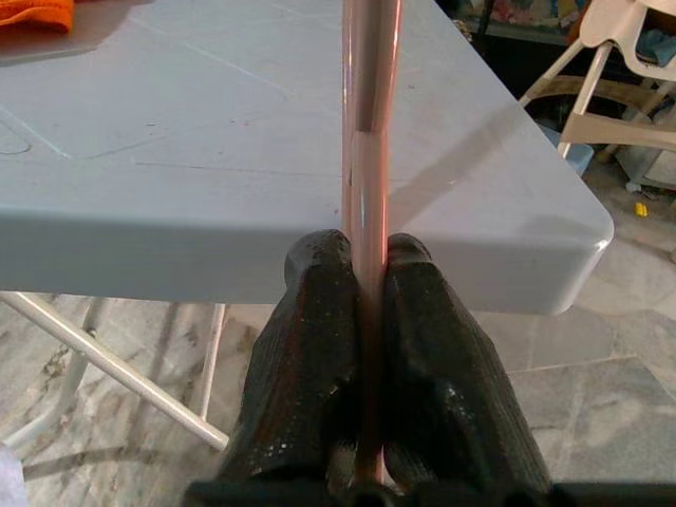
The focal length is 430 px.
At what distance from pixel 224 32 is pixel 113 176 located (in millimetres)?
177

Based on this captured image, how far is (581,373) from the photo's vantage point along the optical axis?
3.321 feet

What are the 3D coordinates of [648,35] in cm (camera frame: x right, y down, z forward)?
(80.0, -55.3, 109.5)

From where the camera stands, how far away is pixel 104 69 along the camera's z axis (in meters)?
0.222

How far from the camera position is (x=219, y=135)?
0.185 metres

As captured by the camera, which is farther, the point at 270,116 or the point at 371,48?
the point at 270,116

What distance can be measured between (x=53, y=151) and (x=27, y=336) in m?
0.990

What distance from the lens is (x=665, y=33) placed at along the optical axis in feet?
3.564

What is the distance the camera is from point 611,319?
114.9cm

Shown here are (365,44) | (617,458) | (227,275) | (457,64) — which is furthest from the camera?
(617,458)

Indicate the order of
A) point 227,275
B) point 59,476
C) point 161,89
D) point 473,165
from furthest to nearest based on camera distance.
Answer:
point 59,476, point 161,89, point 473,165, point 227,275

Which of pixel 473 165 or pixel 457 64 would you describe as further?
pixel 457 64

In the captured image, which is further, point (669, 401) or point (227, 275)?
point (669, 401)

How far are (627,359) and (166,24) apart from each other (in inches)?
47.86

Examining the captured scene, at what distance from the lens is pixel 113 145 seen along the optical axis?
171 mm

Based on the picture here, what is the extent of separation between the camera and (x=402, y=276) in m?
0.074

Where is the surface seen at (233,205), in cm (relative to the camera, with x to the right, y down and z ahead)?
(-3.6, -1.6, 15.1)

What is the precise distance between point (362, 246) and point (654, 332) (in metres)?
1.362

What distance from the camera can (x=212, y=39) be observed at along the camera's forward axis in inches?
10.76

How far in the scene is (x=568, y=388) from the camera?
3.213ft

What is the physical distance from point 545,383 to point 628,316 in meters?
0.388

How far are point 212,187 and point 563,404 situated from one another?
3.381 feet

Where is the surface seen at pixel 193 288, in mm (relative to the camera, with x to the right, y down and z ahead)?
(-54, 14, 162)
